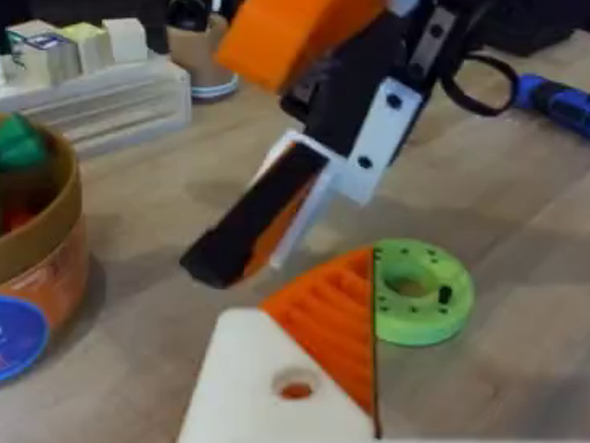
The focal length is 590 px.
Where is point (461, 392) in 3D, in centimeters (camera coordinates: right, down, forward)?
(9.9, 10.1, 33.8)

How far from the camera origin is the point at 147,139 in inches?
21.73

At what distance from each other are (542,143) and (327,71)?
0.417m

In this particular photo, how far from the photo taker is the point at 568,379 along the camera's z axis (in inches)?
13.69

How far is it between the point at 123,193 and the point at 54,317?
0.548 ft

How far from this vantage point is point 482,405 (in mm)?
331

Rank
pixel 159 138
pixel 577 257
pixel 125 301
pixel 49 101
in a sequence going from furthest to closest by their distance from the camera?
pixel 159 138
pixel 49 101
pixel 577 257
pixel 125 301

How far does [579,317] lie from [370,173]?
0.703 ft

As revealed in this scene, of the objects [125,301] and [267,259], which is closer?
[267,259]

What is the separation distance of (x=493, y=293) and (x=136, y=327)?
0.241 metres

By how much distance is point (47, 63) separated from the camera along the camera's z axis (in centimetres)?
49.9

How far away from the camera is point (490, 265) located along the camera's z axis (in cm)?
43.2

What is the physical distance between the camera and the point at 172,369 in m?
0.349

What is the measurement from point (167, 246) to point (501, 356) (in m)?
0.243

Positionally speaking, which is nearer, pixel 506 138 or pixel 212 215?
pixel 212 215

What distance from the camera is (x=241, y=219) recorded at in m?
0.248

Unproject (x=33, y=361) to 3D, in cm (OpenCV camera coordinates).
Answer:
(-14.1, 7.6, 33.8)

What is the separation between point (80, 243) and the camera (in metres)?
0.339

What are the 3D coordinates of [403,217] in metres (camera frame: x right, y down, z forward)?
(0.089, -0.003, 0.476)

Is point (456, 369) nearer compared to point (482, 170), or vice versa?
point (456, 369)

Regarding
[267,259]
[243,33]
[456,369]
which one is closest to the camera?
[243,33]

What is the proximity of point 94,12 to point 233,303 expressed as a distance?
7.929 ft

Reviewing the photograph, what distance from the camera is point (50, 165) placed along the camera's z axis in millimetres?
358
